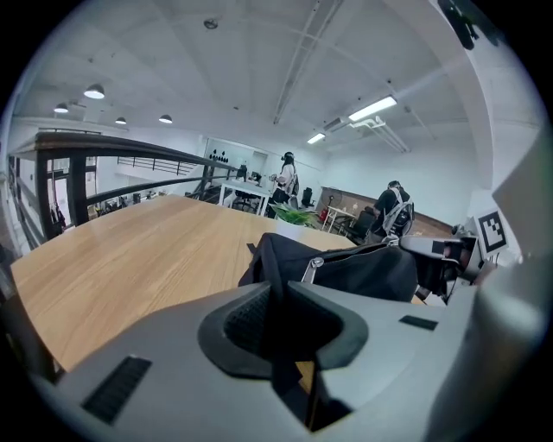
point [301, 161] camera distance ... 5559 millimeters
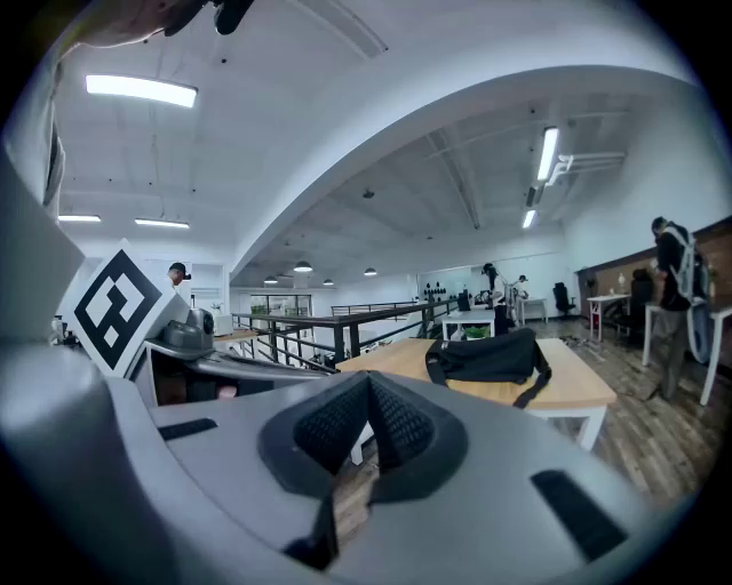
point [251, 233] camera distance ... 2742 millimeters
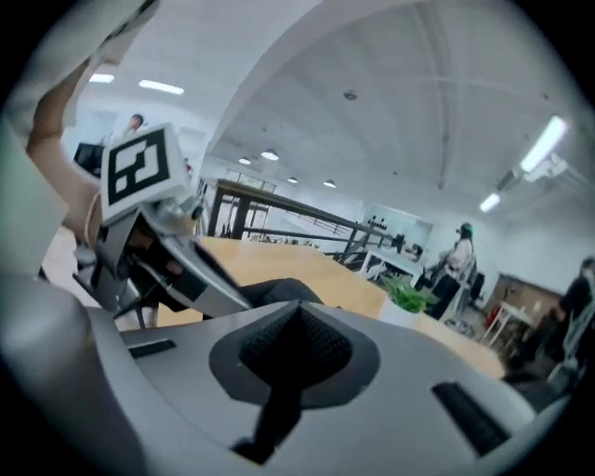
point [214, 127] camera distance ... 3480 millimeters
